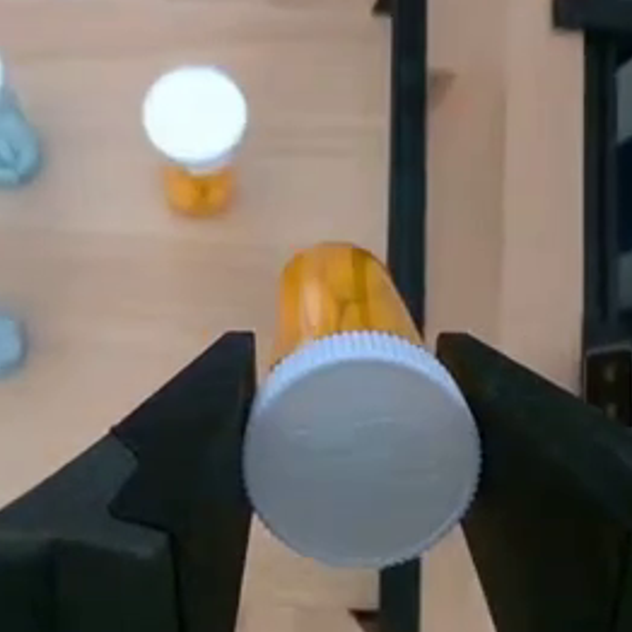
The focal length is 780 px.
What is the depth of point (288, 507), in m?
0.080
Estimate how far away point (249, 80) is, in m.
0.264
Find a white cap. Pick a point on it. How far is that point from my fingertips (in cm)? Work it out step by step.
Where the fingertips would meet: pixel (353, 364), depth ~ 11.0 cm
White cap: pixel (363, 432), depth ~ 7.9 cm
Ahead = object depth - fingertip depth = 7.9 - 11.0 = -3.1 cm
Right of the fingertips ~ -0.2 cm
Down from the fingertips ~ 0.2 cm
Straight-line distance = sqrt(ahead**2 + right**2 + down**2) = sqrt((-3.1)**2 + (-0.2)**2 + 0.2**2) = 3.1 cm
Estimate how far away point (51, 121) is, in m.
0.254
